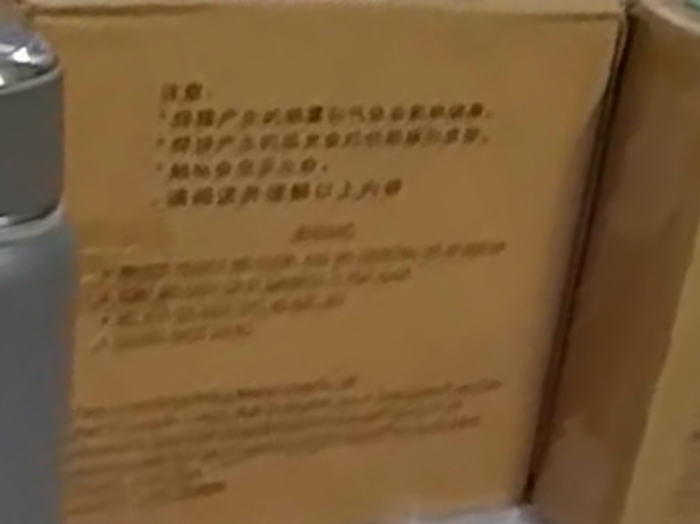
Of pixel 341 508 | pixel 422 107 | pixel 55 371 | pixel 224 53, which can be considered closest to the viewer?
pixel 55 371

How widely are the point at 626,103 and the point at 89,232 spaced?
26.6 centimetres

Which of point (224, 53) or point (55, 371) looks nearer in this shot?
point (55, 371)

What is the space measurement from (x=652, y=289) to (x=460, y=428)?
0.399 feet

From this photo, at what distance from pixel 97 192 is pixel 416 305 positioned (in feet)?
0.592

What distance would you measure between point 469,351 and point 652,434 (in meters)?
0.098

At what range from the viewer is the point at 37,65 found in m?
0.419

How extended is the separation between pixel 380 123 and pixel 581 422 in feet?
0.674

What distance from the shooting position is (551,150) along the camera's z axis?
2.082 ft

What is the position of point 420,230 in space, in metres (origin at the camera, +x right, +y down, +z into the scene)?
(0.033, -0.014, 0.627)

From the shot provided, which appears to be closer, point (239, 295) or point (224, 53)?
point (224, 53)

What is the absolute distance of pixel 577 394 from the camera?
0.694 metres

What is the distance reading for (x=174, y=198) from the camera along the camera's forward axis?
1.848 ft

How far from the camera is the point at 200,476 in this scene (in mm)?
631

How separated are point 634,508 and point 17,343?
0.362 m

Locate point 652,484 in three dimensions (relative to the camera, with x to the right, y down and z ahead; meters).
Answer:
(0.152, 0.113, 0.673)

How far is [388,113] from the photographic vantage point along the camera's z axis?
59.4 centimetres

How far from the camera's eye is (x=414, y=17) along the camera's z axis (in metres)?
0.583

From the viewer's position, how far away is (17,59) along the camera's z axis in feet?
1.368

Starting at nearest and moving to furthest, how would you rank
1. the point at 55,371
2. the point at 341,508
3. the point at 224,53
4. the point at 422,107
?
the point at 55,371 < the point at 224,53 < the point at 422,107 < the point at 341,508

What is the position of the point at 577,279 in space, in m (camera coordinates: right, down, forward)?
(0.114, 0.009, 0.676)

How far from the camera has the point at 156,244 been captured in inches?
22.31
